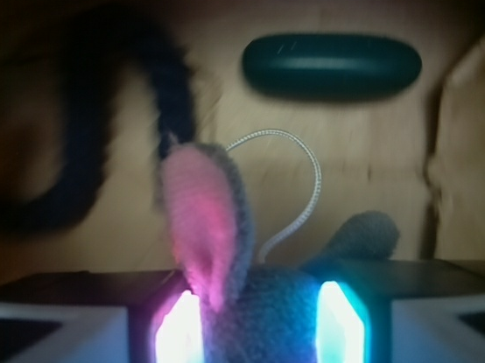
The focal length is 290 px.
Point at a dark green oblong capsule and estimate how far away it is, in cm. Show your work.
Position in the image: (329, 66)
Edges: (241, 65), (420, 68)
Size in pixels = sqrt((420 - 241)^2 + (68 - 65)^2) = 179 px
Physical size: about 6.8 cm
Distance from the camera = focal length * physical size / size in pixels = 290 * 6.8 / 179 = 11.0 cm
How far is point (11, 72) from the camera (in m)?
0.121
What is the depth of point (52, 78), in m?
0.125
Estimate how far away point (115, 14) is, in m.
0.102
